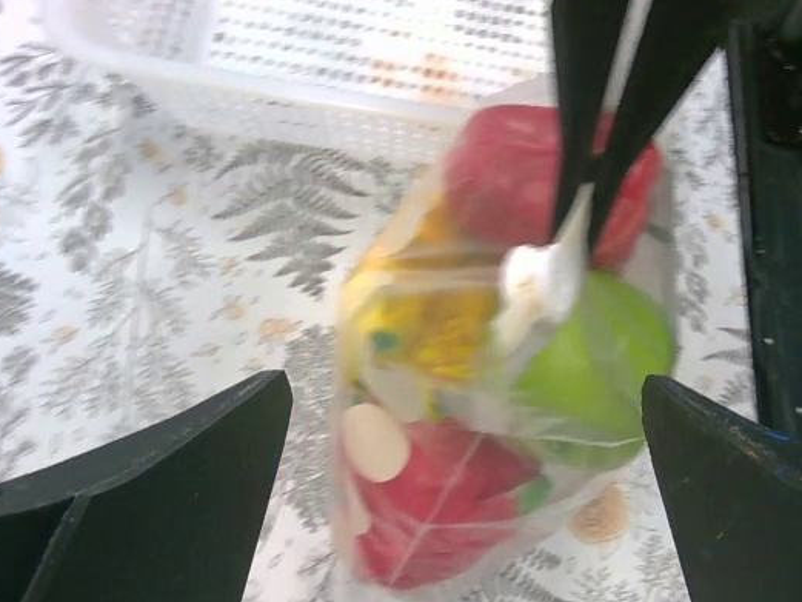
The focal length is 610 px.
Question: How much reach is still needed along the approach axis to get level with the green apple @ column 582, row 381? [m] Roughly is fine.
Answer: About 0.03 m

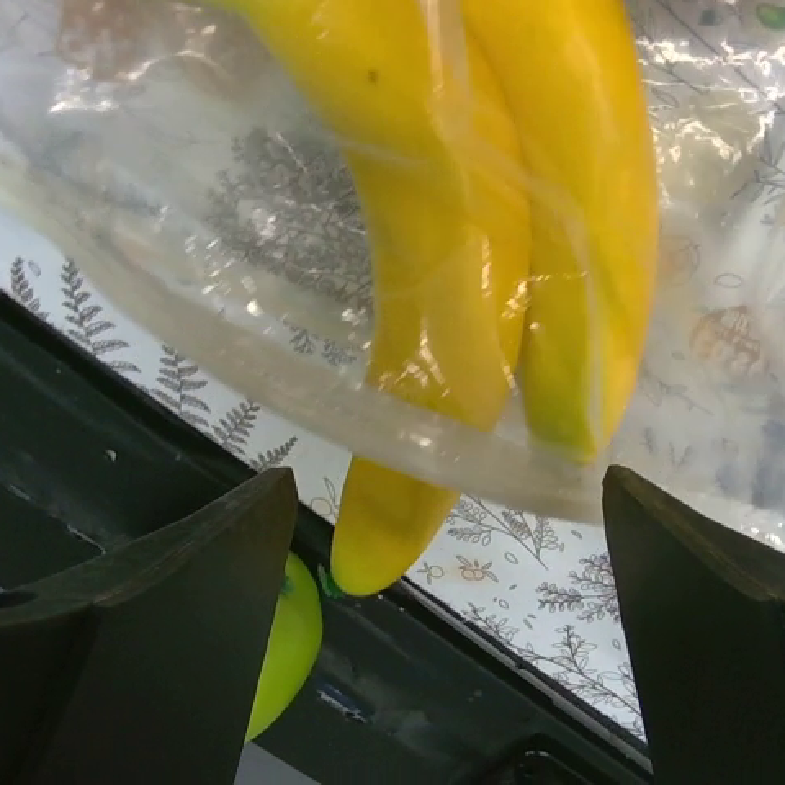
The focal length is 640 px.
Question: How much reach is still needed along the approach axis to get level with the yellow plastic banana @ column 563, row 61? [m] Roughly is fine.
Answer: About 0.05 m

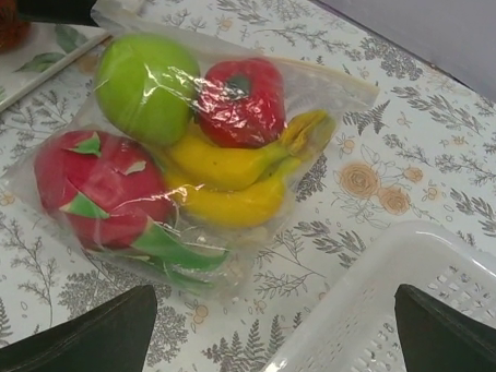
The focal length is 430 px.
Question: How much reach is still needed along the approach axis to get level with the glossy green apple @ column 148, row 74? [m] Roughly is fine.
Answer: About 0.20 m

